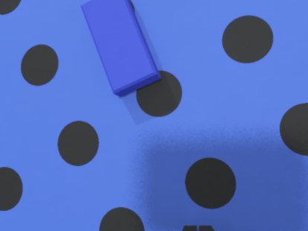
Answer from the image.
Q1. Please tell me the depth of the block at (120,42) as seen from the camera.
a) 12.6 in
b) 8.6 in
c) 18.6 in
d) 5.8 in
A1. d

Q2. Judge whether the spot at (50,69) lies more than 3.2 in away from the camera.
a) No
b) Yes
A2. b

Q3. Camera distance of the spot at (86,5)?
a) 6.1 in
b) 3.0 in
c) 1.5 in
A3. a

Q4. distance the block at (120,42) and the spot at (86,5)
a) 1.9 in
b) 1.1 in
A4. b

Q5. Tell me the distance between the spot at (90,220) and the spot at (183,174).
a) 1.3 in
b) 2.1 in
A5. b

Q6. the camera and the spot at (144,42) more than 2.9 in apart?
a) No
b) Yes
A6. b

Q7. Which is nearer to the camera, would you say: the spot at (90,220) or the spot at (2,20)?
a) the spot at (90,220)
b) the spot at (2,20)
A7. a

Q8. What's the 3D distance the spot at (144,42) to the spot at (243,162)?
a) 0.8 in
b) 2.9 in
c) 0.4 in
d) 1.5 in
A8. b

